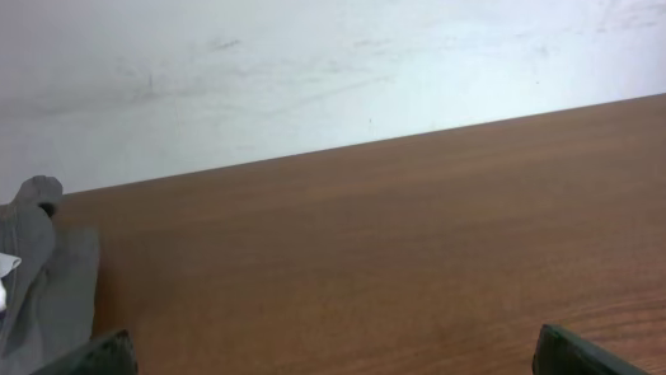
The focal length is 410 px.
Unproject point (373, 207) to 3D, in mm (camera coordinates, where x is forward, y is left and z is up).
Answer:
(470, -46, -23)

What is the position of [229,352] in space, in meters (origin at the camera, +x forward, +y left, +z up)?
(0.310, 0.079, -0.126)

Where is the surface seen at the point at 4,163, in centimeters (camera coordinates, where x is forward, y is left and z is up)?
(58.2, 46.2, 3.4)

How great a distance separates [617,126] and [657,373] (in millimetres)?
439

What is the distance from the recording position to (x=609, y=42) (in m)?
0.624

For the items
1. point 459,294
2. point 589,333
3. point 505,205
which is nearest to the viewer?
point 589,333

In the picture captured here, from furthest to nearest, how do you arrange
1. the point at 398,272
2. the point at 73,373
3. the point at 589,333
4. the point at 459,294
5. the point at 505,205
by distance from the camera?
the point at 505,205 → the point at 398,272 → the point at 459,294 → the point at 589,333 → the point at 73,373

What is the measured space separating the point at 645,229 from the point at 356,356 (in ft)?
0.983

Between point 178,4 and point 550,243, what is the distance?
507 millimetres

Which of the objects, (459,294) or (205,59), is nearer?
(459,294)

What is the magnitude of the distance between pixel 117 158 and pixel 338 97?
33.2 centimetres

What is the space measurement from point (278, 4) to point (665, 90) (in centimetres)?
63.9

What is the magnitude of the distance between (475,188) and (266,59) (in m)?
0.324

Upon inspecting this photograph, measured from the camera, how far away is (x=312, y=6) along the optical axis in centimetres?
54.6

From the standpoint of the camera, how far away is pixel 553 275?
34.1cm

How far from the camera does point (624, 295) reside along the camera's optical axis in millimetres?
312

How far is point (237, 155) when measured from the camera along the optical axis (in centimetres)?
62.4

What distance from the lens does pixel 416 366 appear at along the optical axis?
28.0 centimetres

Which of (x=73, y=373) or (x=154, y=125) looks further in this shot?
(x=154, y=125)

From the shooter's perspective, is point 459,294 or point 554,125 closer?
point 459,294

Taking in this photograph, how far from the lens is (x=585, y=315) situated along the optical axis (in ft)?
0.981

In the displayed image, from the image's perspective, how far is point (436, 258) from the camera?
1.238 ft

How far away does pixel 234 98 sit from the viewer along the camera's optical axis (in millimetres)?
585
